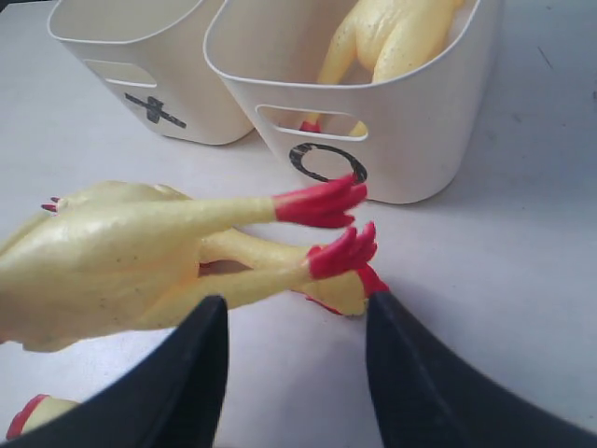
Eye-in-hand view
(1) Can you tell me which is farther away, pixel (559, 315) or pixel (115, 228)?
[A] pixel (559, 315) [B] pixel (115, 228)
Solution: A
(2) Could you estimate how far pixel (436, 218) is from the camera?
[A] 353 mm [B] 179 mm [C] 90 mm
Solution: A
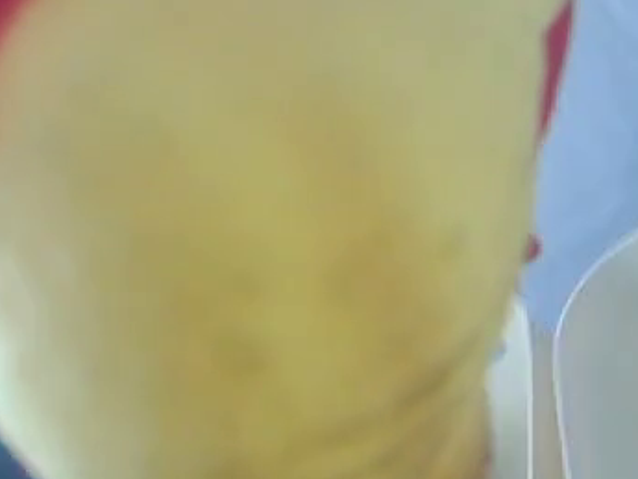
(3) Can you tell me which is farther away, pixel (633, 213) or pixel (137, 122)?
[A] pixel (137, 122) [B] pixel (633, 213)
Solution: B
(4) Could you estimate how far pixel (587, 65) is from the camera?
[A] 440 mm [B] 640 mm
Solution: B
